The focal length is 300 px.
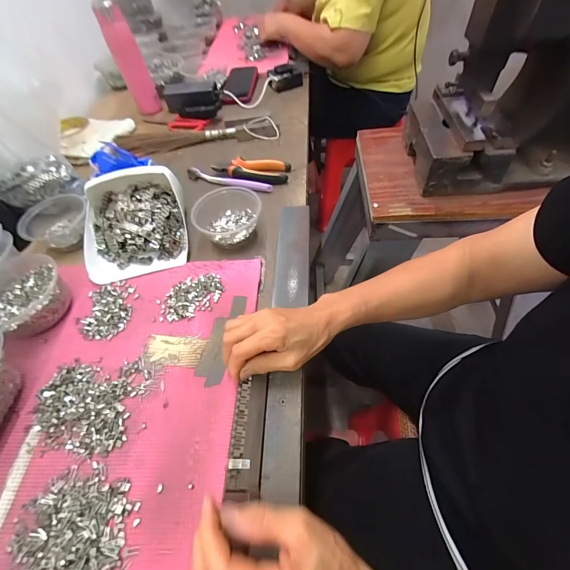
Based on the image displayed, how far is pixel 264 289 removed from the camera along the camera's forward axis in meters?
0.427

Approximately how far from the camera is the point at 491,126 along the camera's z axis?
0.504 meters

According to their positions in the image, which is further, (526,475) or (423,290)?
(423,290)

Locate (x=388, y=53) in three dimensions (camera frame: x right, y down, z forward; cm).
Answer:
(30.5, -67.8, 87.9)

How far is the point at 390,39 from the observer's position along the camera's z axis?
2.776 ft

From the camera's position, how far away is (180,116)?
0.716 metres

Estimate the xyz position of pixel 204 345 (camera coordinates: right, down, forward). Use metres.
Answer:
(-0.101, 0.076, 0.373)

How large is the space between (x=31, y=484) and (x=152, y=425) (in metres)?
0.124

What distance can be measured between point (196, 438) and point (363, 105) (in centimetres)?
114.9

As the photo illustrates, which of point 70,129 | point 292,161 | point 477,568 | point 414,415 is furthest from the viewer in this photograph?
point 70,129

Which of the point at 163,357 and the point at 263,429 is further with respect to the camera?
the point at 163,357

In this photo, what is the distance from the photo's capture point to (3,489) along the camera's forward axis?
0.302 meters

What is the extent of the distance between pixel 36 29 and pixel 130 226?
731 millimetres

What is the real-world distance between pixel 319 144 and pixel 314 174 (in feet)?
0.958

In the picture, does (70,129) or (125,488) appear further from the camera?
(70,129)

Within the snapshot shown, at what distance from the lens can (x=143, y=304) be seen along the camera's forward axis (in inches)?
16.47

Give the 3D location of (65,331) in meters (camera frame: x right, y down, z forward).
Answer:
(-0.296, 0.063, 0.405)

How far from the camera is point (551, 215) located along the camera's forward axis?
0.913 feet

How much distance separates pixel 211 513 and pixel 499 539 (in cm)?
26.0

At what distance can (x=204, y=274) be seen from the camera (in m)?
0.437

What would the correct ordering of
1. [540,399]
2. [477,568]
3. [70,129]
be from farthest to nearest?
[70,129], [477,568], [540,399]

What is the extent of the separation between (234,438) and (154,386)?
0.119m

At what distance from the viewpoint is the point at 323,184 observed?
1386mm
